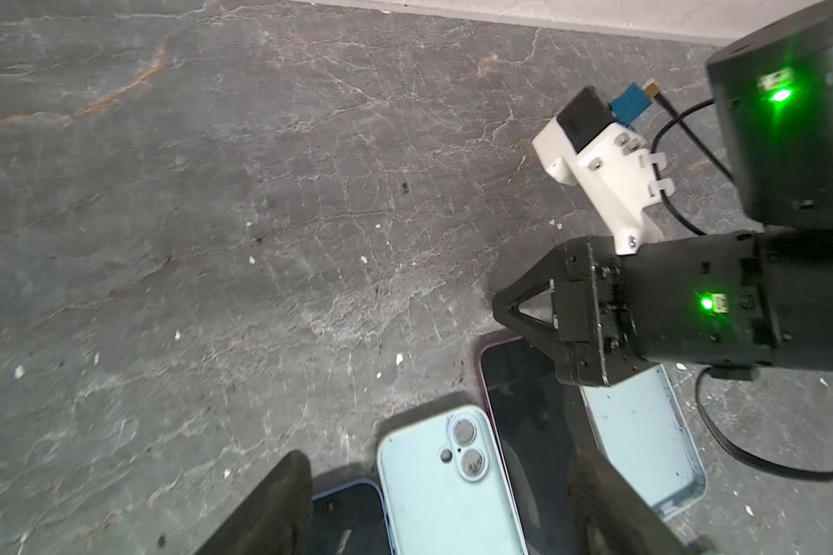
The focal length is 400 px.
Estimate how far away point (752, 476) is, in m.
0.311
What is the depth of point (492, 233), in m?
0.319
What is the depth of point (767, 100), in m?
0.127
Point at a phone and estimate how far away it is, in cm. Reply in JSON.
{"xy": [452, 512], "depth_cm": 24.3}
